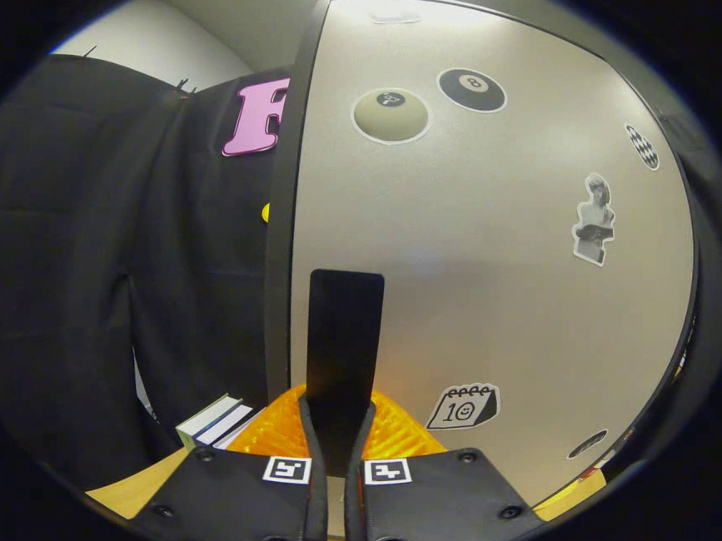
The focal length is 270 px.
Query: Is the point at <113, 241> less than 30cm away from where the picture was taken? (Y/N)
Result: N
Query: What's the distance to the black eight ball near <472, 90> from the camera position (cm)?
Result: Around 12.5cm.
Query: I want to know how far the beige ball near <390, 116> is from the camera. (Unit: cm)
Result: 13.4cm.
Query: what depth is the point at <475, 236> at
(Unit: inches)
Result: Its depth is about 5.2in.
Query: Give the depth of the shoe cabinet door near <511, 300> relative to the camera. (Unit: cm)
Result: About 13.1cm.
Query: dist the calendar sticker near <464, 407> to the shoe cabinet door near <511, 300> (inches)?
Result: About 3.1in, straight-line.
